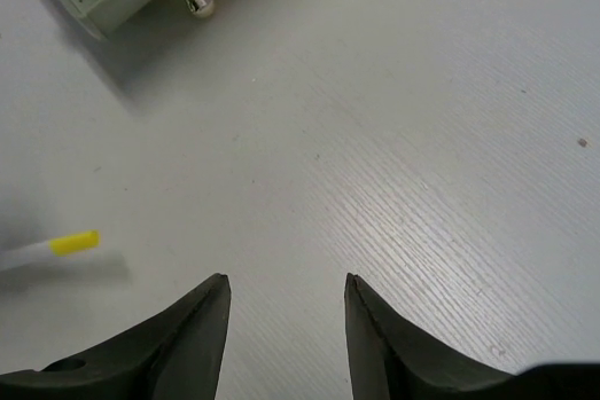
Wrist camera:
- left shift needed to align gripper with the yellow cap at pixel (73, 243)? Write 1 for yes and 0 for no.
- 1
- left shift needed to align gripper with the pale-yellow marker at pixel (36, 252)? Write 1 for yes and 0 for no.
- 1
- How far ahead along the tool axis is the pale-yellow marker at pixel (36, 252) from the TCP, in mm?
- 102 mm or so.
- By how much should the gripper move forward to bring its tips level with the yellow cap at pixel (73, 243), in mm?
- Approx. 101 mm.
